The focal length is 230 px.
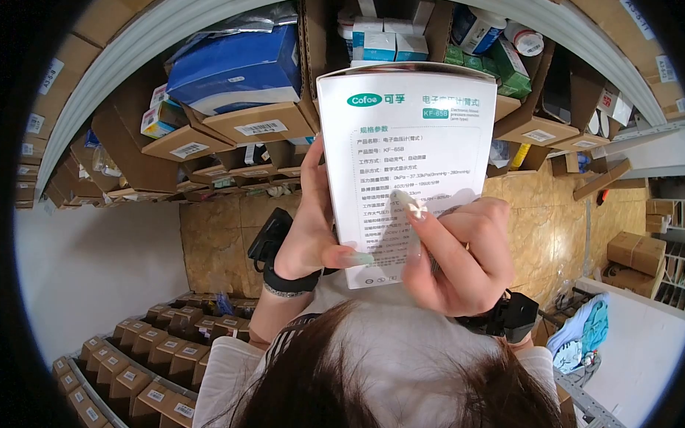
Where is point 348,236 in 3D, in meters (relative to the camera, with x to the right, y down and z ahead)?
(0.004, 0.015, 0.155)

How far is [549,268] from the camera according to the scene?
51.29 inches

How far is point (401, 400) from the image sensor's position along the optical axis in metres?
0.123

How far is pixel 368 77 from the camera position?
0.318 ft

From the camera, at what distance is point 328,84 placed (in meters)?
0.099

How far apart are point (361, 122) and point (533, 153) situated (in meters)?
0.683

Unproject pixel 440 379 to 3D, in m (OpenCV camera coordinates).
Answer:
(0.075, 0.132, 0.133)

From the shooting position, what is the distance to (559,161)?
45.84 inches

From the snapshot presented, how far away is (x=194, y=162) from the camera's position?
54.9 cm

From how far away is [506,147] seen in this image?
47.2cm

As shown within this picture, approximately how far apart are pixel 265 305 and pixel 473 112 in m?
0.289

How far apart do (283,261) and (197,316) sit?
1118 mm

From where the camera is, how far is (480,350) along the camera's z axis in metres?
0.146

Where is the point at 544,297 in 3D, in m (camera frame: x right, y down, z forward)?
(1.785, 0.744, 1.314)

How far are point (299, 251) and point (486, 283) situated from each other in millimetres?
150

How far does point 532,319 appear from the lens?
11.8 cm

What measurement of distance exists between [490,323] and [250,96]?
13.13 inches

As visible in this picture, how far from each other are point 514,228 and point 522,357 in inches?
60.32
